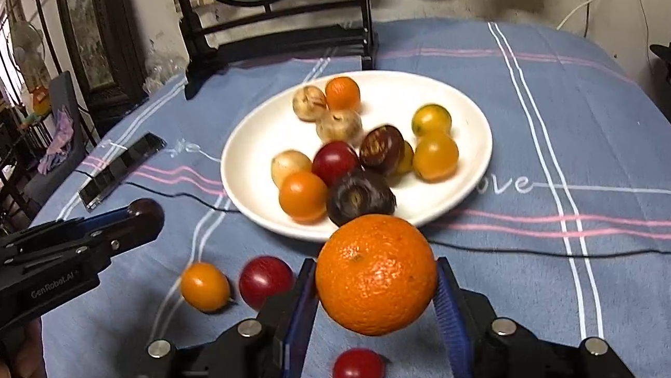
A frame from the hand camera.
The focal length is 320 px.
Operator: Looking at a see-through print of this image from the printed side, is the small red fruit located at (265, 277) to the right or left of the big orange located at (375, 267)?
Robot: left
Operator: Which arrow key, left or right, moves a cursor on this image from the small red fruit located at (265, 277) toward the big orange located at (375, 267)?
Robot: right
